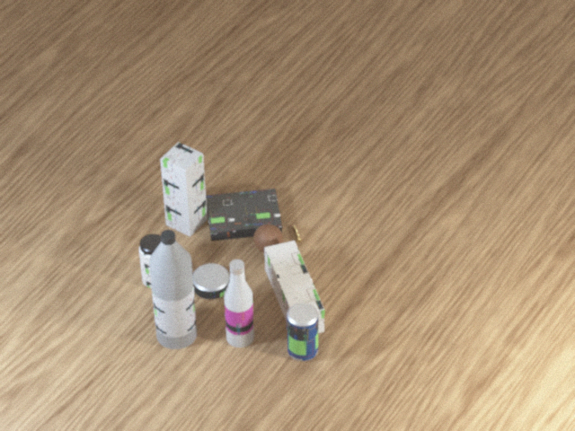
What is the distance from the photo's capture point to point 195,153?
3881 millimetres

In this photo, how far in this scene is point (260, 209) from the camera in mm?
4012

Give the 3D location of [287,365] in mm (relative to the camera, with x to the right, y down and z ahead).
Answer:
(1, 323, 3716)

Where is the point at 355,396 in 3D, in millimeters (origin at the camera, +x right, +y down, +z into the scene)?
(143, 382, 3654)

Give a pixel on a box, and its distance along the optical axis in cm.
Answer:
[242, 213], 400.4 cm

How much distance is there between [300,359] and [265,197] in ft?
1.583

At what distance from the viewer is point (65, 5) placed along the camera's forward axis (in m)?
4.601

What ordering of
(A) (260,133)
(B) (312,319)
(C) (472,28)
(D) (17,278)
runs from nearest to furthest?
(B) (312,319), (D) (17,278), (A) (260,133), (C) (472,28)

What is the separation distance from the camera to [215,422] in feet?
11.843

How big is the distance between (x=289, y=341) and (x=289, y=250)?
24.6cm

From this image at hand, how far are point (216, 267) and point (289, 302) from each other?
8.66 inches

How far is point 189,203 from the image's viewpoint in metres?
3.920

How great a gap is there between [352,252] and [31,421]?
2.736 ft

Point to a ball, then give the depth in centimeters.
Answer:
(267, 237), 390.4 centimeters

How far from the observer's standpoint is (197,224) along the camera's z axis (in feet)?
13.107

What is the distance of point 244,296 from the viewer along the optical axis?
3.652m

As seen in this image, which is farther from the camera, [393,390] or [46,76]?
[46,76]

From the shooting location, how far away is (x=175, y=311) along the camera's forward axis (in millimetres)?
3664
